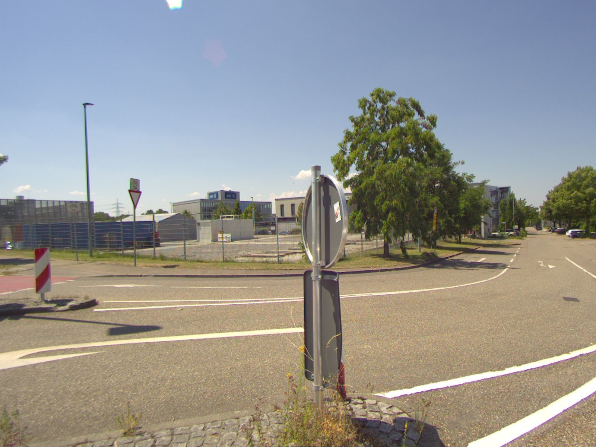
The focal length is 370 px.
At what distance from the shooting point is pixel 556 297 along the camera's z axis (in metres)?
8.59

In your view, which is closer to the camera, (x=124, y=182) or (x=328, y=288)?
(x=328, y=288)

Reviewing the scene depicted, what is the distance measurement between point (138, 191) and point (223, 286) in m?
8.12

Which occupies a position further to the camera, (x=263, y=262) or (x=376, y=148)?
(x=376, y=148)

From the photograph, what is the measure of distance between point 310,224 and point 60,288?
834 cm

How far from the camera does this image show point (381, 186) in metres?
18.5

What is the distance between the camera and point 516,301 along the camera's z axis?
791cm

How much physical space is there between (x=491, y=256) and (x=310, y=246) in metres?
24.0

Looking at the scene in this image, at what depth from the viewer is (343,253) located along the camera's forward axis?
1943 cm

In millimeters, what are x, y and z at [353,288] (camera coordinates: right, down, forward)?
(1371, 1545, 8987)

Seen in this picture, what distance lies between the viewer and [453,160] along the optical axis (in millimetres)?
30357

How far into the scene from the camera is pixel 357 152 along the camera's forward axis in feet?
64.0

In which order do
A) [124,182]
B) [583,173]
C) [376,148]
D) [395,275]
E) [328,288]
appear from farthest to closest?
[583,173] → [376,148] → [124,182] → [395,275] → [328,288]

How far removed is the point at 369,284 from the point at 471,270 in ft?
22.3

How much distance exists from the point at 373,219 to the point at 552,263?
9.38 meters

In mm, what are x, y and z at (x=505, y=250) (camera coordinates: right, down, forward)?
(16145, 2050, 28166)

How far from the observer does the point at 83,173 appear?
18.8 metres

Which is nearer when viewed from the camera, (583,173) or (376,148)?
(376,148)

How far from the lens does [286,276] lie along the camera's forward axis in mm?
11581

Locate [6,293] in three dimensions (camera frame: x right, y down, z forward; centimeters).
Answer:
(-618, 143, 790)

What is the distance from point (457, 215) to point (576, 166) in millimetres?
47018

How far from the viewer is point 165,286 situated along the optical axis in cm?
883

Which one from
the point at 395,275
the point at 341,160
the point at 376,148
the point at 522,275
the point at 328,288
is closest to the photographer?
the point at 328,288
